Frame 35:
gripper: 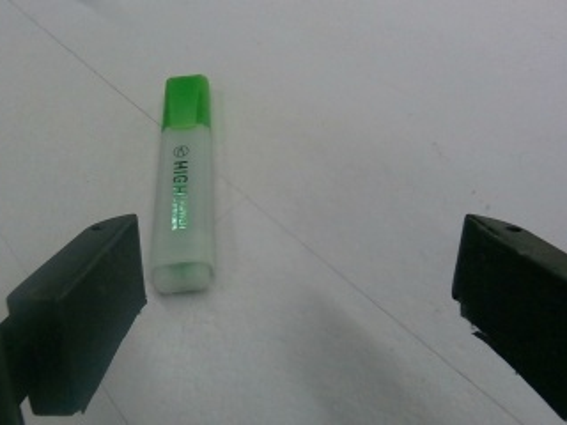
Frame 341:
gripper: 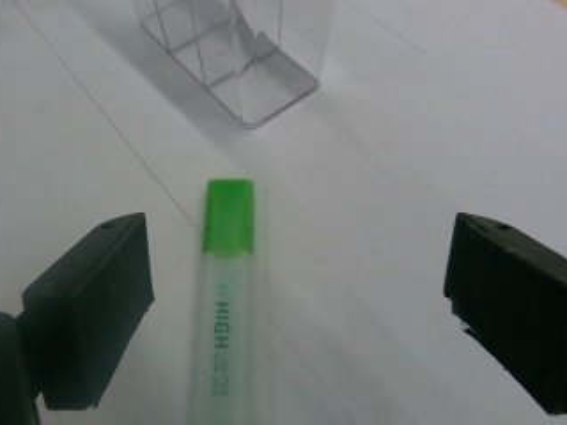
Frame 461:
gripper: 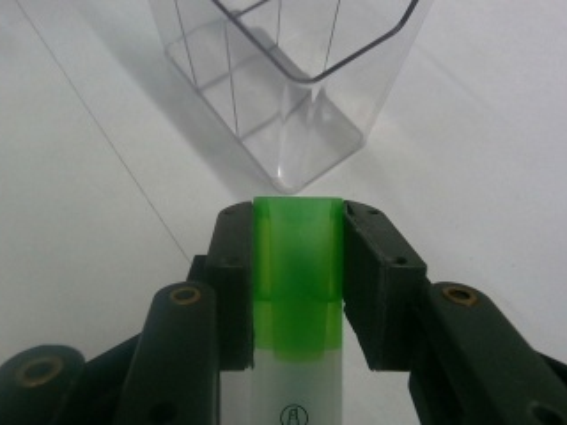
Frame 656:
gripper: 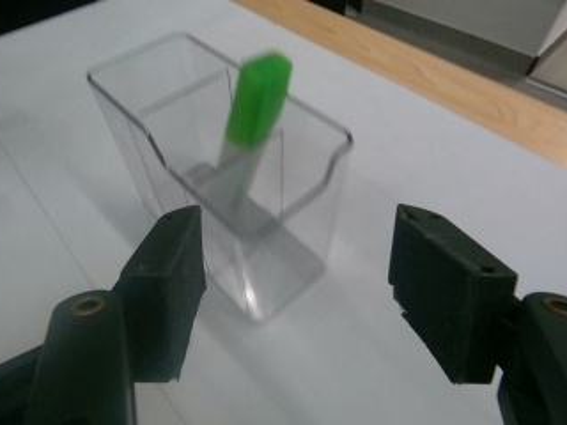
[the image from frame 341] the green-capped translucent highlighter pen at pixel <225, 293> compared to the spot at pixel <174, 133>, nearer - the green-capped translucent highlighter pen at pixel <225, 293>
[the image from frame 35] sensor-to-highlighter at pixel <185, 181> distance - 6.5 in
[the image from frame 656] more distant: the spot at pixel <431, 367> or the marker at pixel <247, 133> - the spot at pixel <431, 367>
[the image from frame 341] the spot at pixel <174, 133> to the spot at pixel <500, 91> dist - 7.9 in
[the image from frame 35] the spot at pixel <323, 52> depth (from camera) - 9.4 in
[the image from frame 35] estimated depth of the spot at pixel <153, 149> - 7.7 in
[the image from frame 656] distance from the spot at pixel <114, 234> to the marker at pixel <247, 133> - 5.3 in
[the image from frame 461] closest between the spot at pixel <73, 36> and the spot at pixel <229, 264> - the spot at pixel <229, 264>
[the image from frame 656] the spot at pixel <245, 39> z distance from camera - 16.1 in
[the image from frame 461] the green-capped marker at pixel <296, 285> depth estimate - 3.1 in
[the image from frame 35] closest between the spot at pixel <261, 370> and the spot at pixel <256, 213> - the spot at pixel <261, 370>
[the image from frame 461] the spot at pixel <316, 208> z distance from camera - 3.2 in
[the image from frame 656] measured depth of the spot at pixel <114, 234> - 9.9 in
